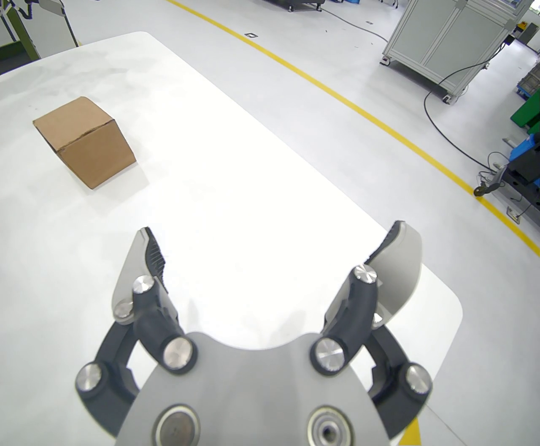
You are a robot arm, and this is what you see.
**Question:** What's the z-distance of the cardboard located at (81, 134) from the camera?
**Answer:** About 24.1 centimeters.

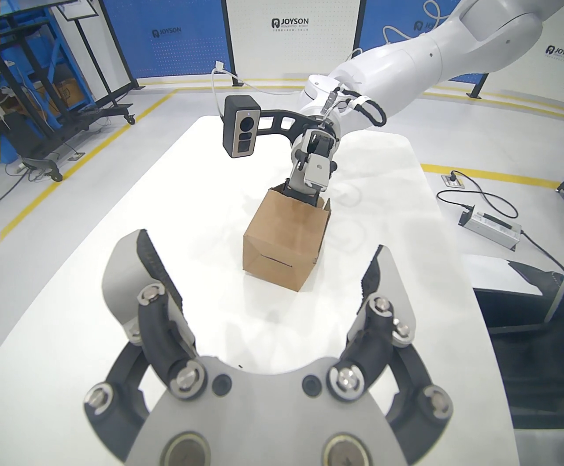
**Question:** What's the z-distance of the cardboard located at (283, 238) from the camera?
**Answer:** About 22.8 centimeters.

